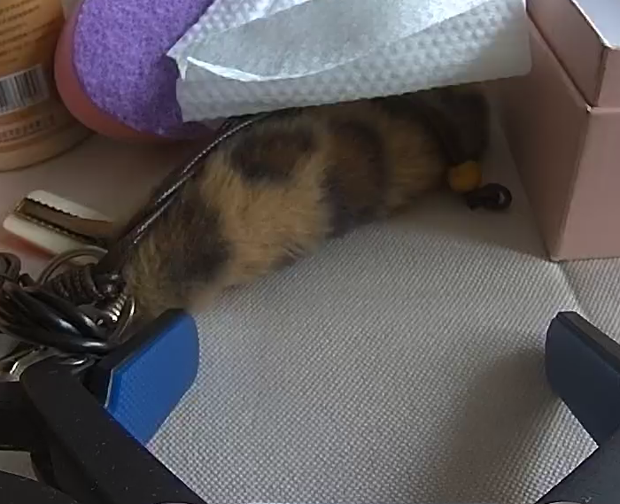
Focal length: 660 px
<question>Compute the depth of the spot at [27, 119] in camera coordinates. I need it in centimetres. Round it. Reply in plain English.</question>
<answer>The range from the camera to the spot at [27, 119] is 21 centimetres.</answer>
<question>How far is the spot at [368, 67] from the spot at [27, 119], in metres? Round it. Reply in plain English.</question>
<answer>The spot at [368, 67] and the spot at [27, 119] sit about 0.13 metres from each other.</answer>
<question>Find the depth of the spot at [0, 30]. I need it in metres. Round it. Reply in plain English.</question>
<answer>In camera coordinates, the spot at [0, 30] has a depth of 0.19 metres.</answer>
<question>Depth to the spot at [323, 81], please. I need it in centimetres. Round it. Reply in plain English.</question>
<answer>The camera is separated from the spot at [323, 81] by 16 centimetres.</answer>
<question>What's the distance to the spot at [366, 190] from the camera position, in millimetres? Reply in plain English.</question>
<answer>The spot at [366, 190] appears at a camera distance of 181 millimetres.</answer>
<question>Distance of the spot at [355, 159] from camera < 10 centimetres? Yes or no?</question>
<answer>no</answer>
